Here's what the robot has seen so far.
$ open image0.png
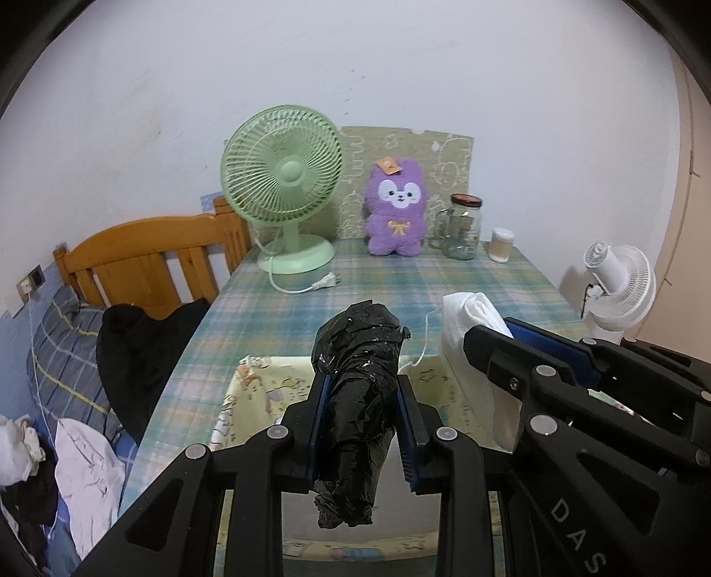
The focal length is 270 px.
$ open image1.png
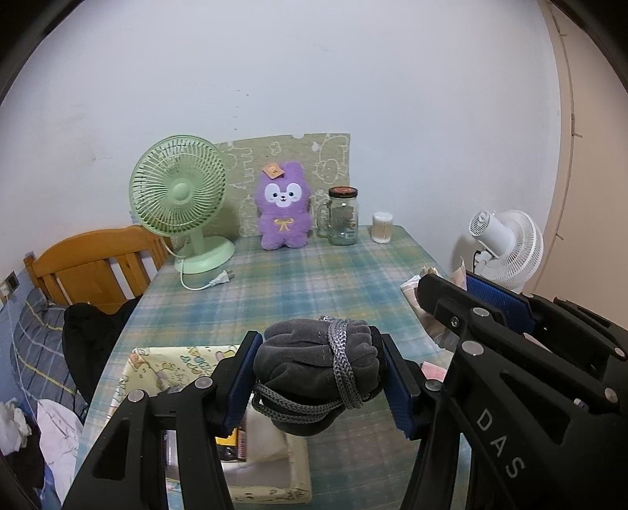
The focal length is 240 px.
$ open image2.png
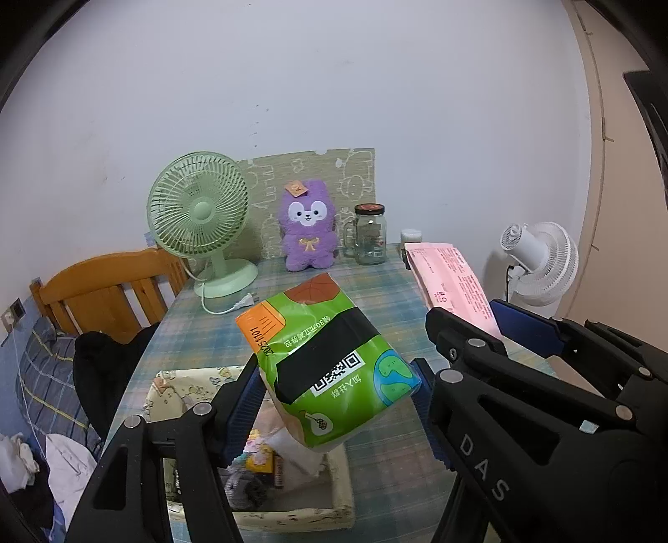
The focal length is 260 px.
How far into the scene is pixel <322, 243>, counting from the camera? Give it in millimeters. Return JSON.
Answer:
{"answer_mm": 596}
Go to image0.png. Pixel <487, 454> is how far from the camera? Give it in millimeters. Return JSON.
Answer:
{"answer_mm": 67}
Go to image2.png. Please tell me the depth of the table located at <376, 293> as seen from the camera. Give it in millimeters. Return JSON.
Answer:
{"answer_mm": 519}
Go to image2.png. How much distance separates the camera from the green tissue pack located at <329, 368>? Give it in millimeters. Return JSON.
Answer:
{"answer_mm": 98}
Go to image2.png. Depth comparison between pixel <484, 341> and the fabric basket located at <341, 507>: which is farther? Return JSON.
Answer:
{"answer": "fabric basket located at <341, 507>"}
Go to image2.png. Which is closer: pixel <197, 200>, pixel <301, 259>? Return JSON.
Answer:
{"answer": "pixel <197, 200>"}
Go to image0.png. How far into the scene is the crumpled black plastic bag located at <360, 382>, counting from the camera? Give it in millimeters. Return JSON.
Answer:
{"answer_mm": 92}
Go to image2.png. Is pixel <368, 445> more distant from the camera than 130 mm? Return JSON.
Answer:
{"answer": true}
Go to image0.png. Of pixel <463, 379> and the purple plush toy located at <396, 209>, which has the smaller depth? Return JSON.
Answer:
{"answer": "pixel <463, 379>"}
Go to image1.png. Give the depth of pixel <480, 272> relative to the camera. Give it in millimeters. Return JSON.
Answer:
{"answer_mm": 690}
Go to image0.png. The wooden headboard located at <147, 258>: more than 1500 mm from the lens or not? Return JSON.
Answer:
{"answer": false}
